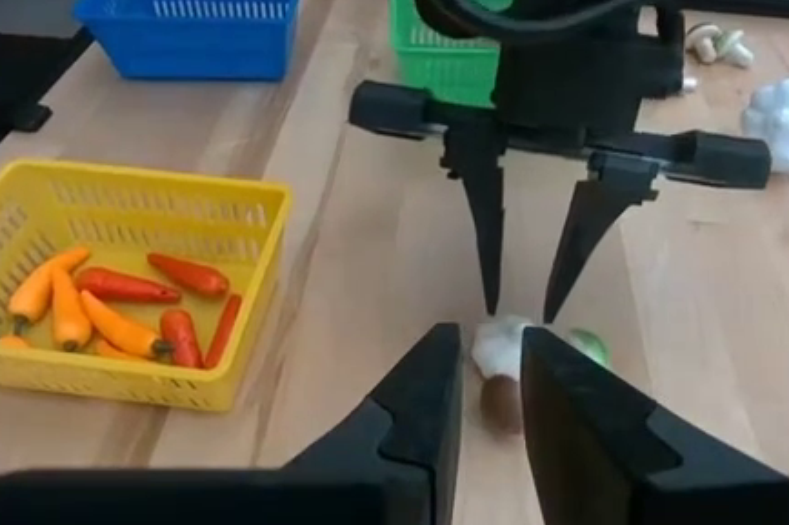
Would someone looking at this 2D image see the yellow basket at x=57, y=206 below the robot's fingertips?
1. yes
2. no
2
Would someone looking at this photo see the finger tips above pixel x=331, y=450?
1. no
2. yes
2
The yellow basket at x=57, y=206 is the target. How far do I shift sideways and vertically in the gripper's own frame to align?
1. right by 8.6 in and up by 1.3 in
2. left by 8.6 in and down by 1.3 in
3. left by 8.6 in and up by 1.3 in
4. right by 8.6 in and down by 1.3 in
2
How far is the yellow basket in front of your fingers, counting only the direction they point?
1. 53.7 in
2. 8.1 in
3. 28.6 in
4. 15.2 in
2
